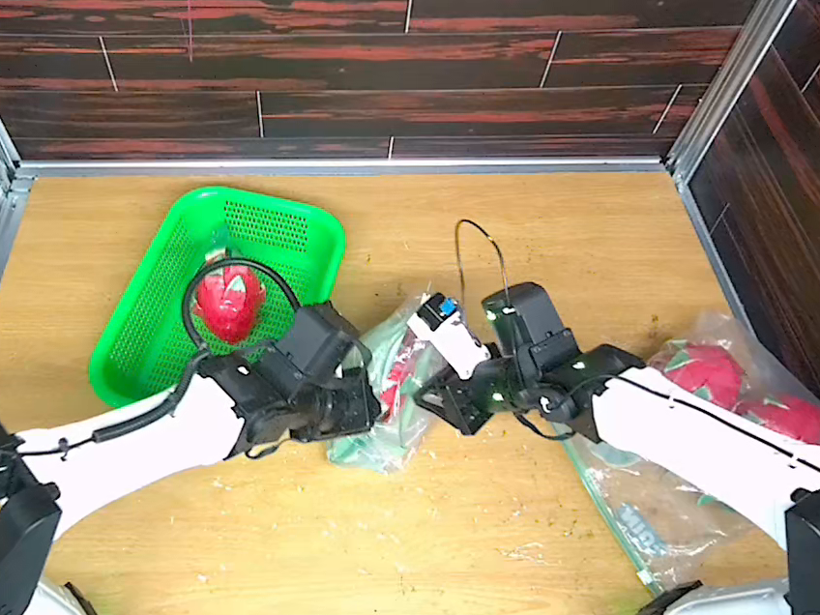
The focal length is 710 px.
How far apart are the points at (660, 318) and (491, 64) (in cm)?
45.5
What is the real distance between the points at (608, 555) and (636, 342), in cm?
31.0
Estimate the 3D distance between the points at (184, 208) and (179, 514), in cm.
44.0
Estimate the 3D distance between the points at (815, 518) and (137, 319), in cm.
75.9
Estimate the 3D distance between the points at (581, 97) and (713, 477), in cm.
77.1
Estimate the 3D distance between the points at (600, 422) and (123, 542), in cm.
56.4
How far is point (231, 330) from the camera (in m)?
0.96
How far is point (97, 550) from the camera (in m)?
0.84
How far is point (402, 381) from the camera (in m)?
0.88
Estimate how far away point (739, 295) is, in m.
1.12
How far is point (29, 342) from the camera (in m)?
1.02
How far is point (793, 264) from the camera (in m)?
0.98
